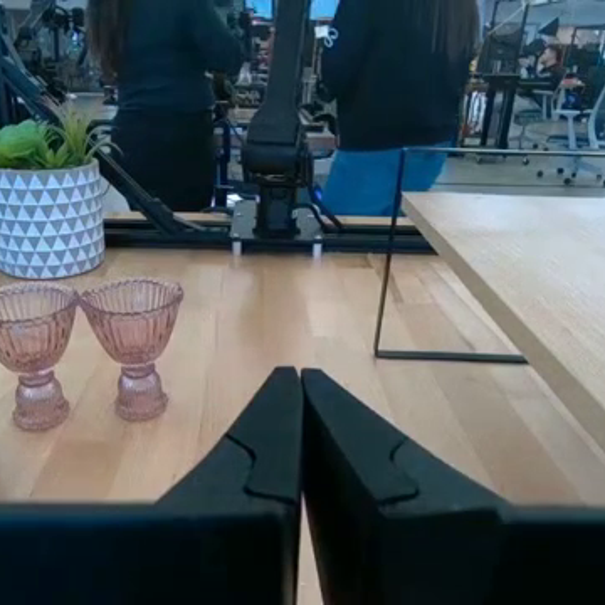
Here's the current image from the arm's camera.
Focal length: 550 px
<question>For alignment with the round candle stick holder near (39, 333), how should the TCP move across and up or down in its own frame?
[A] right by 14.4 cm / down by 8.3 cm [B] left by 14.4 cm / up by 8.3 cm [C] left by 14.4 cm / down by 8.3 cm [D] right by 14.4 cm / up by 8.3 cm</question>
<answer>C</answer>
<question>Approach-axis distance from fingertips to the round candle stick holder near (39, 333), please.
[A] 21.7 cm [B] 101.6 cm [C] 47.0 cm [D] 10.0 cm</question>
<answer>A</answer>
